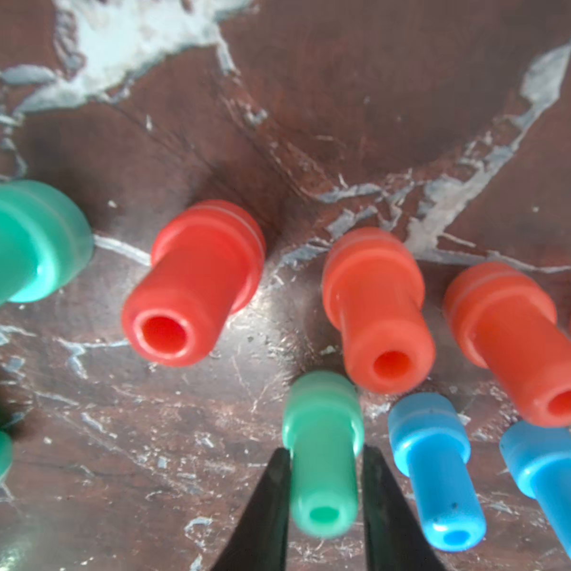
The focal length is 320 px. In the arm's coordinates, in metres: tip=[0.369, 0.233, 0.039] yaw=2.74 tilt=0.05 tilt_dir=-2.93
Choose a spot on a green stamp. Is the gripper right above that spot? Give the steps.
Green stamp: pixel (324, 460)
Going straight down, the gripper lands at: (327, 463)
Error right in the image ≈ -0.001 m
Error up in the image ≈ 0.008 m
Image right, in the arm's axes = (cos(yaw), sin(yaw)) = (cos(2.74), sin(2.74)) = (-0.920, 0.391)
Image up, in the arm's axes = (-sin(yaw), cos(yaw)) = (-0.391, -0.920)
Move = error right × image right + error up × image up = -0.001 × (-0.920, 0.391) + 0.008 × (-0.391, -0.920) = (-0.002, -0.008) m
Target = tip + move = (0.369, 0.233) + (-0.002, -0.008) = (0.367, 0.225) m
Length of the move = √((-0.002)² + (-0.008)²) = 0.008 m
Lined up (within 0.02 m)? 0.008 < 0.02, so yes
